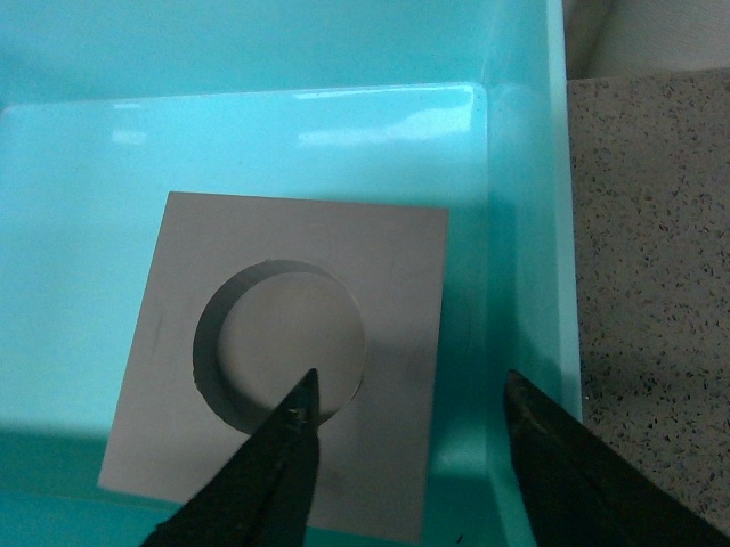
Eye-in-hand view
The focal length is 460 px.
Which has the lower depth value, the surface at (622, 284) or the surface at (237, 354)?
The surface at (237, 354).
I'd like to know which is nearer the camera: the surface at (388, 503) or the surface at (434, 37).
The surface at (388, 503).
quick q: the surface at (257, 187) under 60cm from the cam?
Yep.
